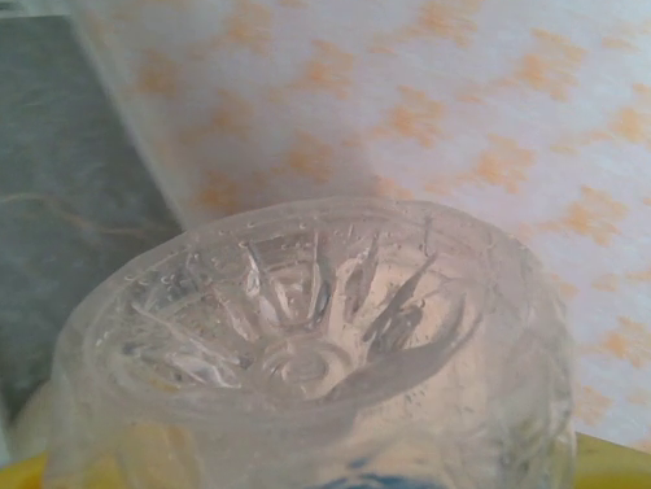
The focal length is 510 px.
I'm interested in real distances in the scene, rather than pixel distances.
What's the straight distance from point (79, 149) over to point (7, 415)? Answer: The 3D distance between point (79, 149) and point (7, 415) comes to 248 millimetres.
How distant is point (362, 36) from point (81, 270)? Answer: As the crow flies, point (81, 270) to point (362, 36) is 334 millimetres.
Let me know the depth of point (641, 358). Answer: From the look of it, point (641, 358) is 497 millimetres from the camera.
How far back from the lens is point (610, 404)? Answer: The distance between the lens and point (610, 404) is 530 millimetres.
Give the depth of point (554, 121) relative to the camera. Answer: The camera is separated from point (554, 121) by 436 millimetres.
